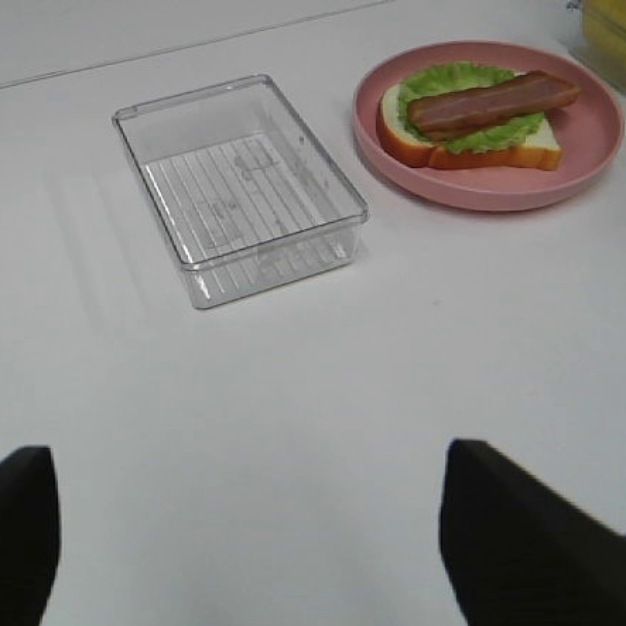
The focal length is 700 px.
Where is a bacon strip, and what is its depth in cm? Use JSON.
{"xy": [530, 92], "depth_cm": 56.2}
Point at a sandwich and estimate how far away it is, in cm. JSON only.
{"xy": [458, 113], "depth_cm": 54.9}
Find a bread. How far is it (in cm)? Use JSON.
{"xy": [540, 151], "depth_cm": 54.0}
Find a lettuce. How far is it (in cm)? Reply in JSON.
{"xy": [452, 77], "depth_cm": 59.6}
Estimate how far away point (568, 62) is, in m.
0.593
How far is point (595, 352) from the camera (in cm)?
43.8
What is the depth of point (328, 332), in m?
0.457
